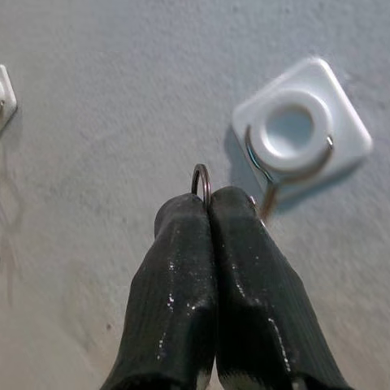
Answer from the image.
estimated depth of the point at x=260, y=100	125 mm
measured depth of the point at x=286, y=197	124 mm
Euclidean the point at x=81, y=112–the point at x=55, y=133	30 mm
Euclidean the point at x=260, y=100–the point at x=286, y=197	38 mm
